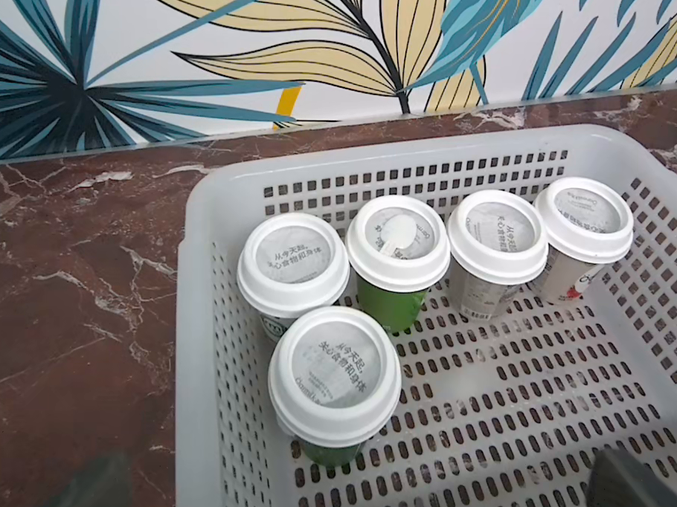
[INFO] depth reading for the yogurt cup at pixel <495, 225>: 0.365 m
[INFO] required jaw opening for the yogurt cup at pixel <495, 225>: 0.062 m
